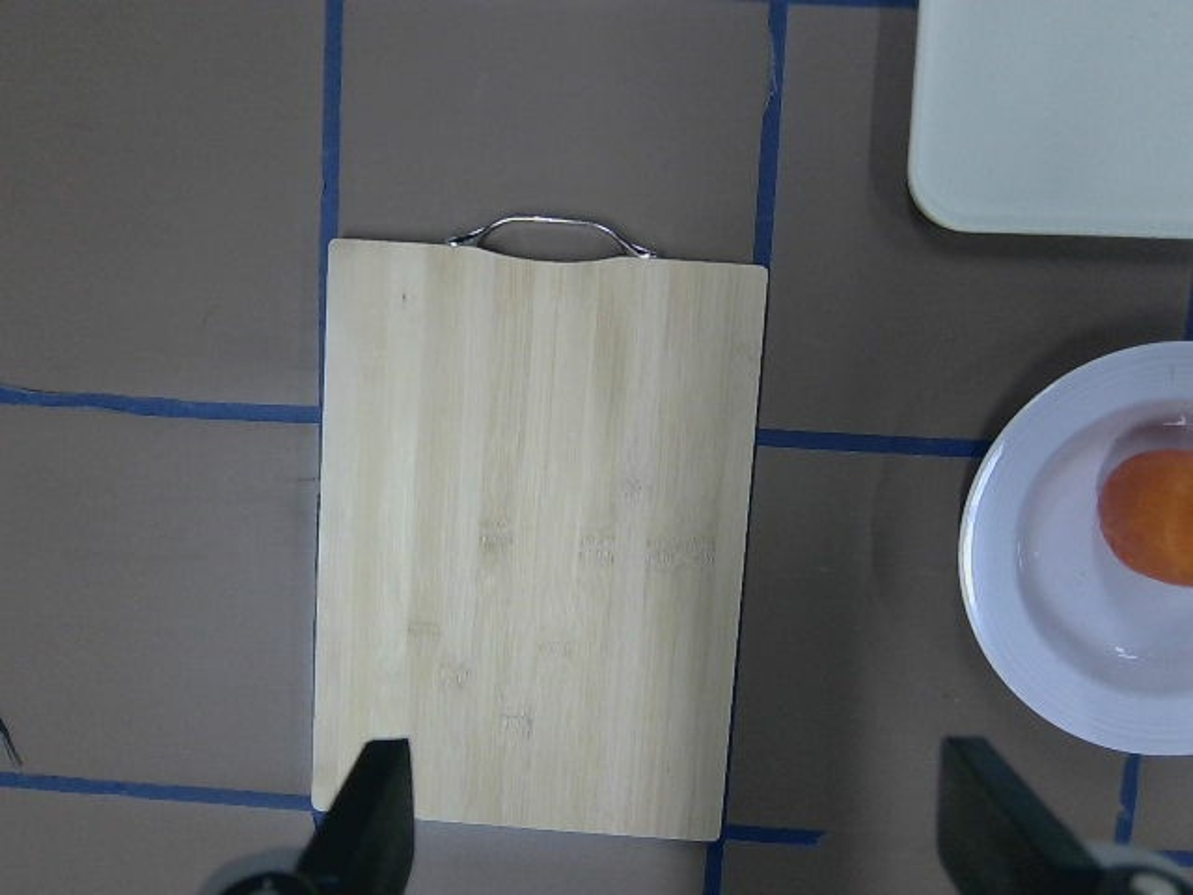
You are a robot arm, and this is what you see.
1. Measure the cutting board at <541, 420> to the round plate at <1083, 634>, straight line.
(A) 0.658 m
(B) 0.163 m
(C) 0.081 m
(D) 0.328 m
D
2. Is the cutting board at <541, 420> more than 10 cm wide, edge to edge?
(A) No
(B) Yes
B
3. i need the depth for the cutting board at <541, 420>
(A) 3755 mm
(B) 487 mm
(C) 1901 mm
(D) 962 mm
B
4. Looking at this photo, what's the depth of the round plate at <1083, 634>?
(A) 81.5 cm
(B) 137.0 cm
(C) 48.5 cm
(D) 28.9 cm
C
